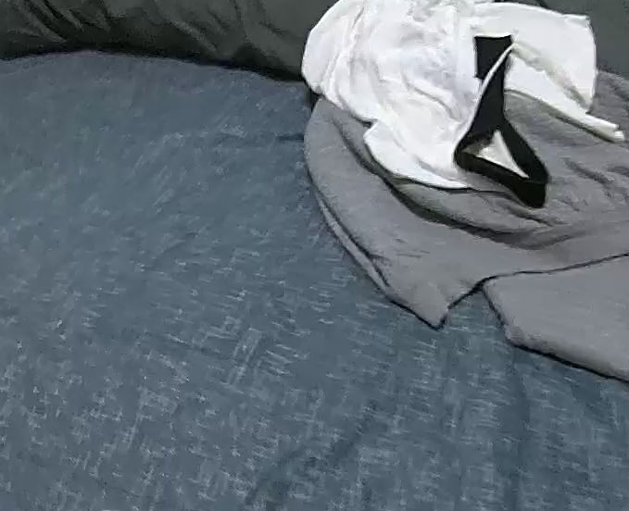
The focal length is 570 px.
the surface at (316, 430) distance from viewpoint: 13.1 inches.
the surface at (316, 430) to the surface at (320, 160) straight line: 10.4 inches.
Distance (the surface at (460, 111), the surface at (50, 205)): 15.1 inches.
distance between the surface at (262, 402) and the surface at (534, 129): 14.4 inches.
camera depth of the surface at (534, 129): 20.5 inches.
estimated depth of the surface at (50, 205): 18.9 inches.
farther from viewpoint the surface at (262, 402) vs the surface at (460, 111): The surface at (460, 111).
